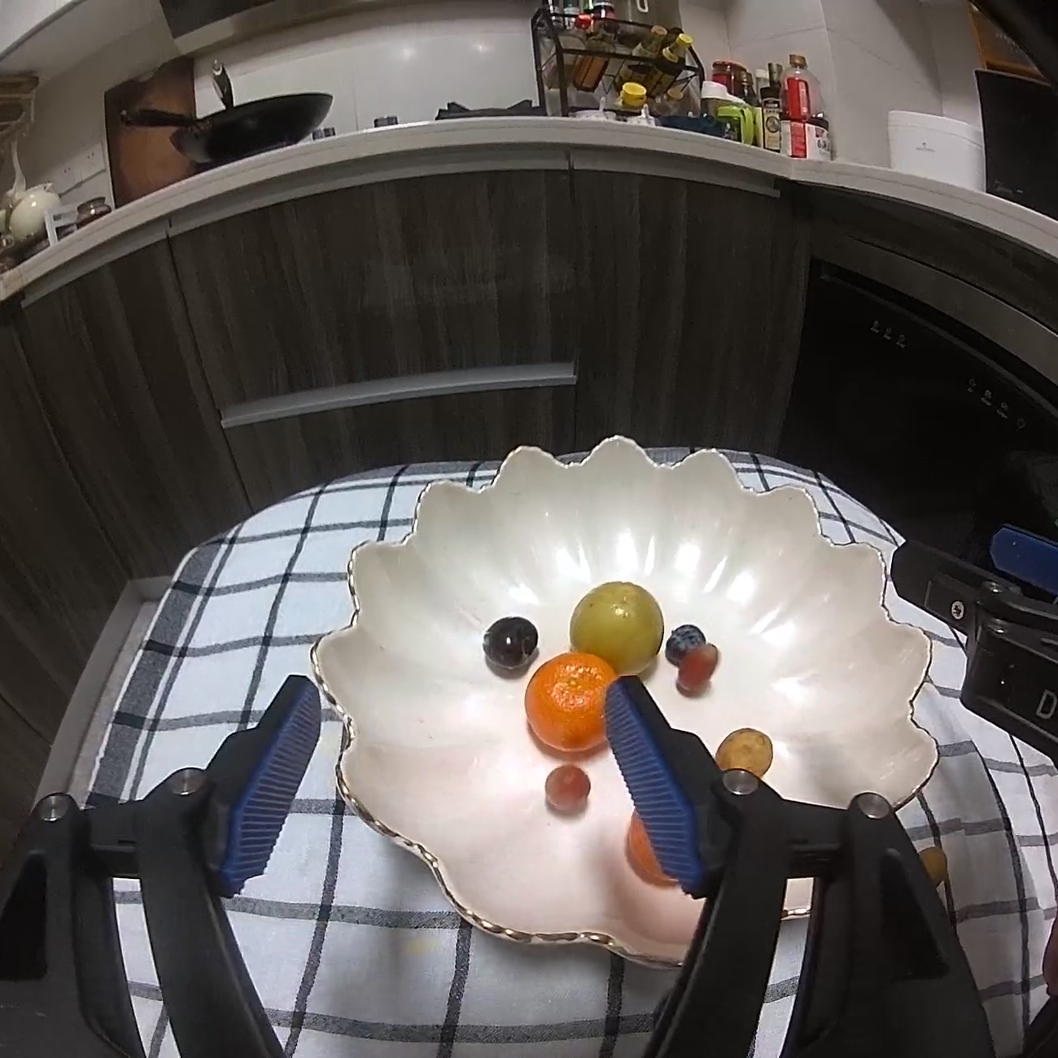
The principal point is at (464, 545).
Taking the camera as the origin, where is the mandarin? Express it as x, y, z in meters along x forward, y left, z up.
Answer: (0.197, -0.045, -0.060)
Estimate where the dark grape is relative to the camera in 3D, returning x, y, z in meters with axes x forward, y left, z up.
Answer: (0.240, -0.025, -0.043)
